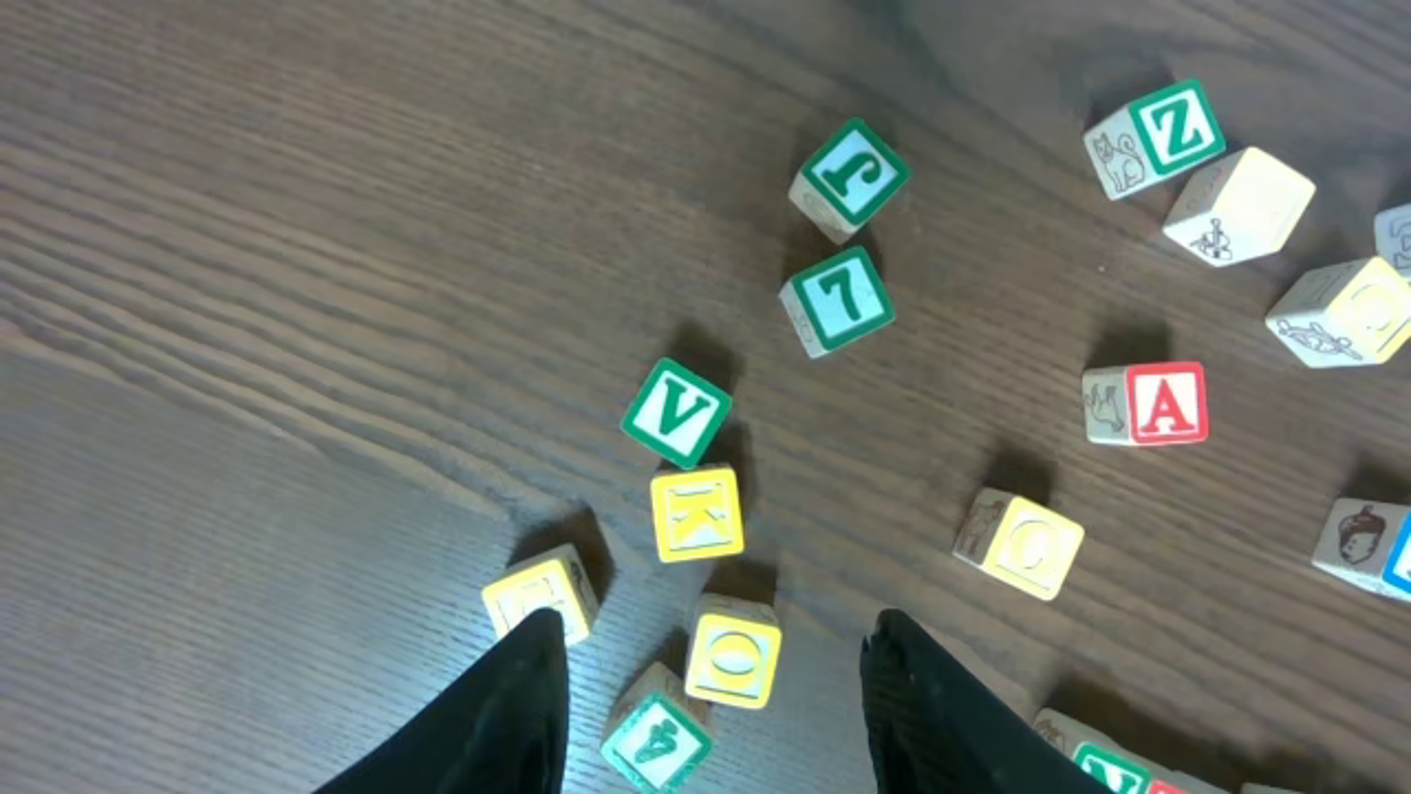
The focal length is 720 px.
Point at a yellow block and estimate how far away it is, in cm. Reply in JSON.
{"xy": [697, 519], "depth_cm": 25.2}
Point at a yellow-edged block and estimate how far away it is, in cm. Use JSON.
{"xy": [737, 638], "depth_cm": 25.2}
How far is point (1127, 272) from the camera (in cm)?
29.1
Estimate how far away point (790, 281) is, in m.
0.259
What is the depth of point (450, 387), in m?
0.280
